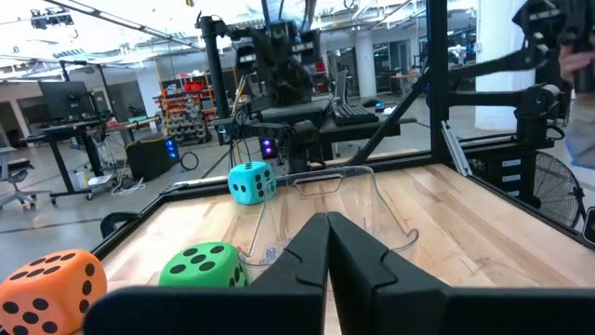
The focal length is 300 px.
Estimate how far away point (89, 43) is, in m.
4.898
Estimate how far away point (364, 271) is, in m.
0.065
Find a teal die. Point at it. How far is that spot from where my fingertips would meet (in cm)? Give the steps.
Where the fingertips would meet: pixel (328, 222), depth: about 11.0 cm
Teal die: pixel (248, 177), depth: about 66.2 cm
Ahead = object depth - fingertip depth = 66.2 - 11.0 = 55.2 cm
Right of the fingertips: about -12.3 cm
Down from the fingertips: about -0.3 cm
Distance = sqrt(ahead^2 + right^2 + down^2) = sqrt(55.2^2 + (-12.3)^2 + (-0.3)^2) = 56.6 cm
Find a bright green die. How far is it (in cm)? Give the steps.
Pixel: (205, 265)
Opposite edges: (169, 263), (240, 265)
Span in the image = sqrt((240 - 169)^2 + (265 - 263)^2) = 71 px
Real span: about 7.8 cm
Depth = focal length * real span / span in the image = 300 * 7.8 / 71 = 33.0 cm
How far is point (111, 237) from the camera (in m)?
0.582
